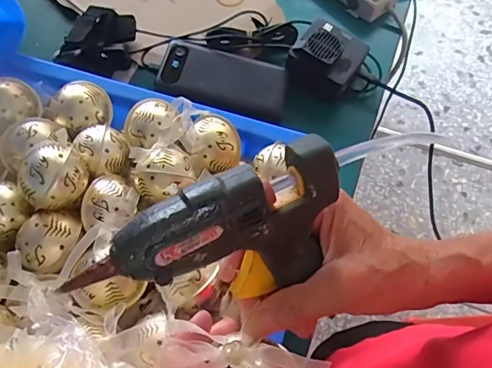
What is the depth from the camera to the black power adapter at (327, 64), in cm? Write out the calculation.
Opposite edges: (341, 29), (307, 90)
Actual span across the line of sight ≈ 8.4 cm
Span in the image = √((341 - 307)² + (90 - 29)²) = 70 px
Focal length ≈ 450 px
Distance from the camera = focal length · actual span / span in the image = 450 · 8.4 / 70 = 54.0 cm
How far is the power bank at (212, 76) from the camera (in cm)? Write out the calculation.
Opposite edges: (160, 64), (285, 98)
Actual span across the line of sight ≈ 15.3 cm
Span in the image = √((285 - 160)² + (98 - 64)²) = 130 px
Distance from the camera = focal length · actual span / span in the image = 450 · 15.3 / 130 = 53.0 cm
